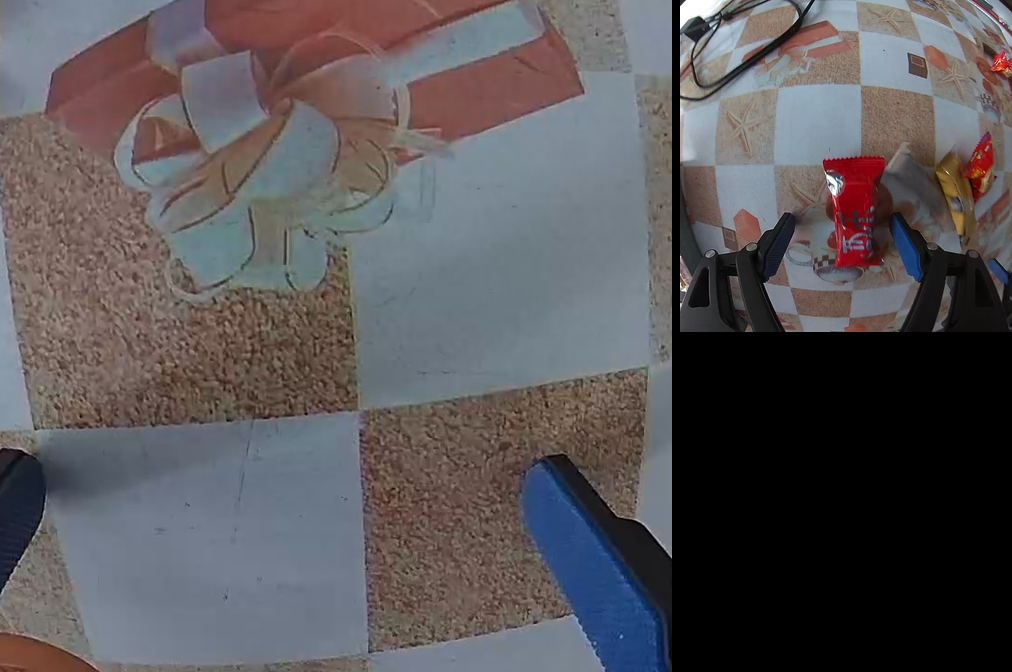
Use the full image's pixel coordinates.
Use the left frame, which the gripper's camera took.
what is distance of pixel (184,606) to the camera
131 millimeters
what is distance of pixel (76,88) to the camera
104 millimeters
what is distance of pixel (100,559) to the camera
126 millimeters
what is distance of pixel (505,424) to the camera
128 millimeters
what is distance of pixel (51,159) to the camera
107 millimeters
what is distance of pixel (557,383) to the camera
127 millimeters
